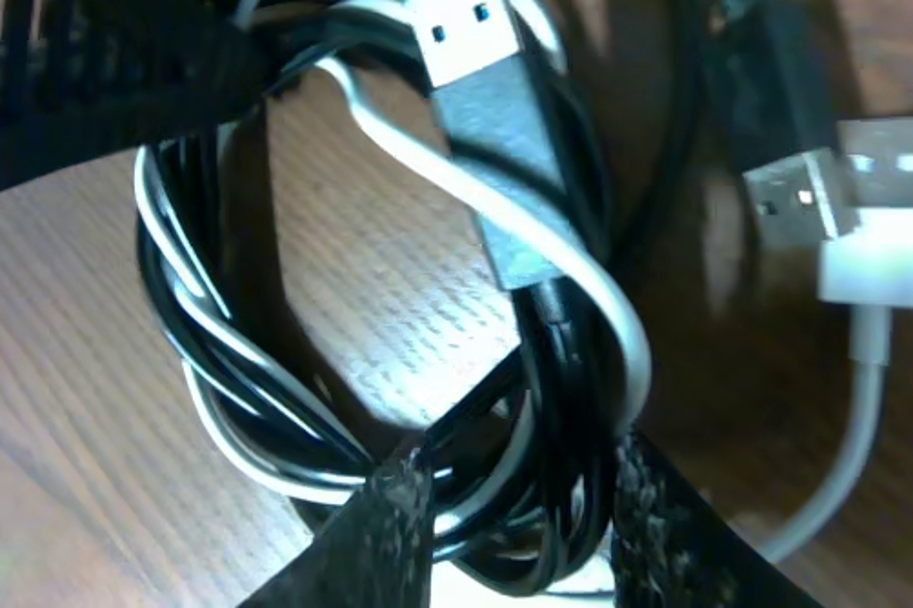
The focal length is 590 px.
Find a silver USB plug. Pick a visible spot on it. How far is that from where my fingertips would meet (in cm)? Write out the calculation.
Where the fingertips would meet: at (504, 494), depth ≈ 9.5 cm
Silver USB plug: at (461, 8), depth ≈ 8.7 cm
Forward = object depth − fingertip depth = 8.7 − 9.5 = -0.8 cm
Right of the fingertips ≈ -0.6 cm
Down from the fingertips ≈ -7.5 cm
Straight-line distance = √(forward² + right² + down²) = √((-0.8)² + (-0.6)² + (-7.5)²) = 7.6 cm
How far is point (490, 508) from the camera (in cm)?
9.6
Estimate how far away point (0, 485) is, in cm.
18.2
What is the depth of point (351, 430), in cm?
12.6
